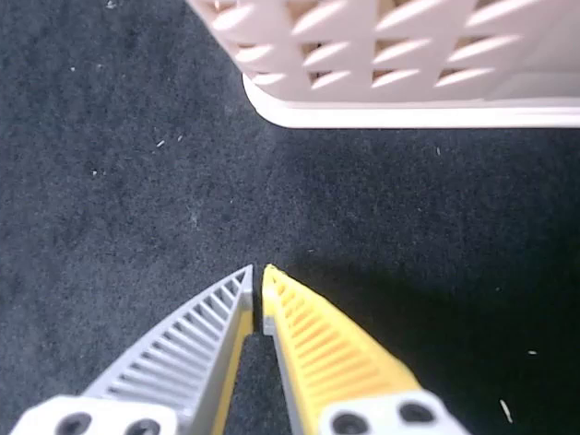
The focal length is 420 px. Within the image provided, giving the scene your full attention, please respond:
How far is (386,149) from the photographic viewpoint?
0.13m

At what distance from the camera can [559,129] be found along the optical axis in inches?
4.98

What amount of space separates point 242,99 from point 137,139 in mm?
40

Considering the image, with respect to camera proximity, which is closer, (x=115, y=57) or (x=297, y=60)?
(x=297, y=60)

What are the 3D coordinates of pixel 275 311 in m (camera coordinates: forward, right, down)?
(0.110, -0.004, 0.025)

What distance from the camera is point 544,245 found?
0.12m

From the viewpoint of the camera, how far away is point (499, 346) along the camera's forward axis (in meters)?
0.12

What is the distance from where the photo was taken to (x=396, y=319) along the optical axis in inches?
5.13

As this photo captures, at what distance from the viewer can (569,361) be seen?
122 millimetres

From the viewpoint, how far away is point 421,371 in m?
0.13

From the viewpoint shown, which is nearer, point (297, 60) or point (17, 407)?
point (297, 60)

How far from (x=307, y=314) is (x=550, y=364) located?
7.5 centimetres

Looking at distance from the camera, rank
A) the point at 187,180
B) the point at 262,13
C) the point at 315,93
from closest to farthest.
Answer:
the point at 262,13
the point at 315,93
the point at 187,180

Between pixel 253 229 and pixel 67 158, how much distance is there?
0.07 m

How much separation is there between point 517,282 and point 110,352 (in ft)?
0.44

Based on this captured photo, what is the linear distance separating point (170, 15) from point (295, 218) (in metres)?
0.09

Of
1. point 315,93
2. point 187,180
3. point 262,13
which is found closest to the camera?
point 262,13

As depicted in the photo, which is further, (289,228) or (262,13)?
(289,228)

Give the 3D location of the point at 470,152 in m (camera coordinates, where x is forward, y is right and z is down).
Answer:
(0.130, 0.055, -0.020)

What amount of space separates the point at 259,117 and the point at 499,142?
7.5 cm

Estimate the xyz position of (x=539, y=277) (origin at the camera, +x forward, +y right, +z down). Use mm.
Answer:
(125, 73, 18)

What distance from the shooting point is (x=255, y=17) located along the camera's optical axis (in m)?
0.08

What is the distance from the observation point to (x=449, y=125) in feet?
0.42
